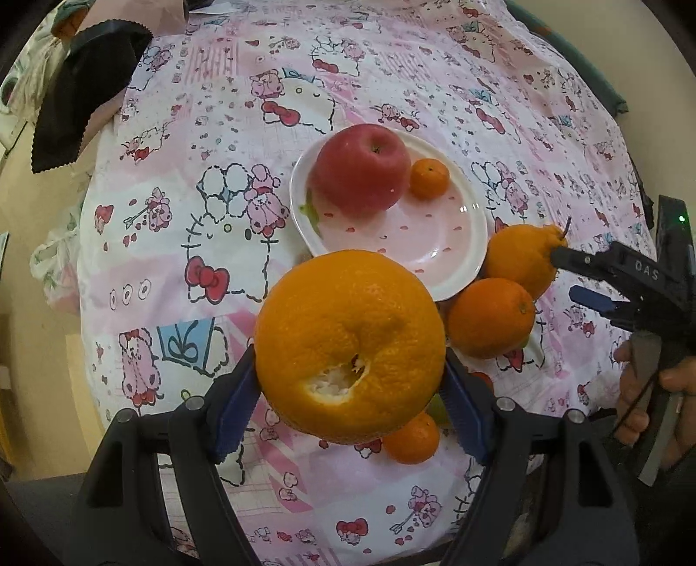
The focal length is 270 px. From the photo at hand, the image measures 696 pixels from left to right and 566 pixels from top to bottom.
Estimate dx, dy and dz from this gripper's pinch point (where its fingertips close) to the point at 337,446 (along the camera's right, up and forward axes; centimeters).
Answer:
(-0.9, -9.4, 4.7)

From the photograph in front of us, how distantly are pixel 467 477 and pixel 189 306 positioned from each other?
289 millimetres

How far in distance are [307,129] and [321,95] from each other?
0.071m

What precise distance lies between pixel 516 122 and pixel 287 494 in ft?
2.051

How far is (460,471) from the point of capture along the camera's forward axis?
18.4 cm

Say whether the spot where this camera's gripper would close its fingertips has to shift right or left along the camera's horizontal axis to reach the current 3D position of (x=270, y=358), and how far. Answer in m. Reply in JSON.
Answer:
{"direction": "left", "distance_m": 0.028}

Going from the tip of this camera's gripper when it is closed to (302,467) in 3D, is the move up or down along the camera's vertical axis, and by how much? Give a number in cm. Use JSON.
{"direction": "down", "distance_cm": 10.9}

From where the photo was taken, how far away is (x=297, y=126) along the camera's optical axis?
0.868 ft

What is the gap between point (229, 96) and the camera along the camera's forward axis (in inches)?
9.99

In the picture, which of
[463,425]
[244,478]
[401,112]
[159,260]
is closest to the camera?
[463,425]

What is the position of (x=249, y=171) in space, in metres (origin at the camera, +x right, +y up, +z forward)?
(-0.097, 0.104, 0.232)

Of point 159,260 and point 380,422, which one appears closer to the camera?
point 380,422

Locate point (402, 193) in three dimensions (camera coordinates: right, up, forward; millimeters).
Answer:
(45, 75, 222)

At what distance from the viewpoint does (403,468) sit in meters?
0.181

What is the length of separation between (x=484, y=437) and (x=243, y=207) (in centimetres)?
23.5

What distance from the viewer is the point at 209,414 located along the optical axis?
6.7cm

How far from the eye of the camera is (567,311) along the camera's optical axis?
26.8 centimetres

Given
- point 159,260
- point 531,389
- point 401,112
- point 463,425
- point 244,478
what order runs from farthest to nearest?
1. point 401,112
2. point 531,389
3. point 159,260
4. point 244,478
5. point 463,425

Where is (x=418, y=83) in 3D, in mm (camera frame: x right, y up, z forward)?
(112, 320, 344)

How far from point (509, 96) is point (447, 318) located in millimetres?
543

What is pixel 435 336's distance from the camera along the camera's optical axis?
0.093 meters

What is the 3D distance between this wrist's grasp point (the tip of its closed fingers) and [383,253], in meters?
0.133

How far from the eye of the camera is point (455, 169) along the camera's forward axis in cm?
27.2

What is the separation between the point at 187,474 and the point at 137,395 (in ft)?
0.562

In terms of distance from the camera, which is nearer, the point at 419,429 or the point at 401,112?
the point at 419,429

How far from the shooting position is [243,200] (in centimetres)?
22.2
